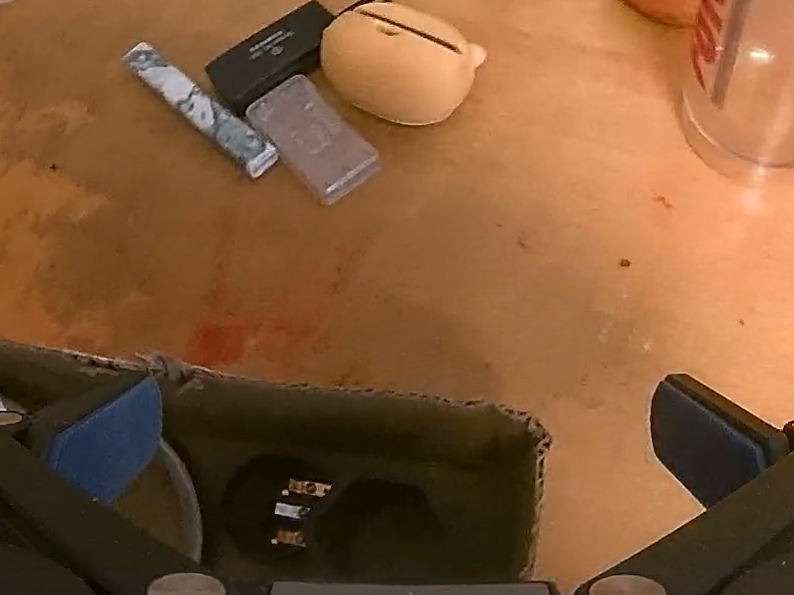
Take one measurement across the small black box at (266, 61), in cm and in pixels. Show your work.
Real size ~ 6.8 cm
Edges: (217, 94), (332, 19)
Apparent size = sqrt((332 - 217)**2 + (94 - 19)**2) = 137 px
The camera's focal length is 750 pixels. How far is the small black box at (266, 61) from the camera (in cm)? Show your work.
Depth = focal length * real size / apparent size = 750 * 6.8 / 137 = 37.2 cm
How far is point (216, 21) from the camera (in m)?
0.40
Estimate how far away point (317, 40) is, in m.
0.36
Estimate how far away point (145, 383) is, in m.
0.12
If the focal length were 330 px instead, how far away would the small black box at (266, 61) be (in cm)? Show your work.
Depth = focal length * real size / apparent size = 330 * 6.8 / 137 = 16.4 cm
